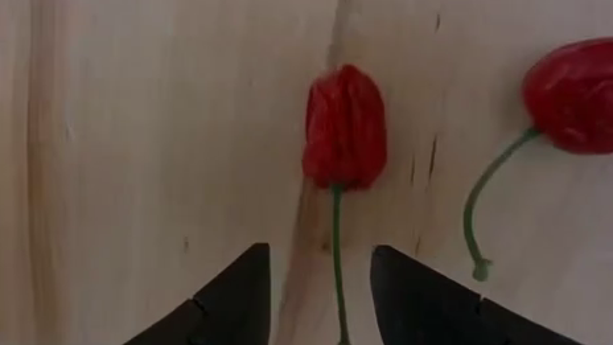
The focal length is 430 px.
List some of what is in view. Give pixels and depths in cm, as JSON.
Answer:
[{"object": "stemmed red pepper", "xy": [345, 128], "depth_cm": 10.3}, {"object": "stemmed red cherry", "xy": [599, 94], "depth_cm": 9.3}]

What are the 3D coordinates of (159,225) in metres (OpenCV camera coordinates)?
(-0.042, 0.015, 0.119)

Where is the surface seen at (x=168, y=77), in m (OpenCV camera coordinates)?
(-0.036, -0.025, 0.111)

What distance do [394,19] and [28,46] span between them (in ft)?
0.315

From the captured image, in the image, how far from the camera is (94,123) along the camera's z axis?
114 mm

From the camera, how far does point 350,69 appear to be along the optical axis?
0.339 feet

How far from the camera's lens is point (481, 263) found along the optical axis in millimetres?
117

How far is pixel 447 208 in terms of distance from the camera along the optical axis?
0.115 m

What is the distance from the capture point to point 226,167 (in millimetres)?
115

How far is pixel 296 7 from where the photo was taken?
0.351 ft

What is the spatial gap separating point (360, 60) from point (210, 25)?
0.127 feet

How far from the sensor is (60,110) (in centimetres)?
11.4

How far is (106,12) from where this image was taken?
109 millimetres

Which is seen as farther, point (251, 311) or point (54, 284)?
point (54, 284)

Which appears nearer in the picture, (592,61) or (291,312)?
(592,61)

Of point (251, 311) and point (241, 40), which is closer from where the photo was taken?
point (251, 311)

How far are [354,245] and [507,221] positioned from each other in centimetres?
4.0
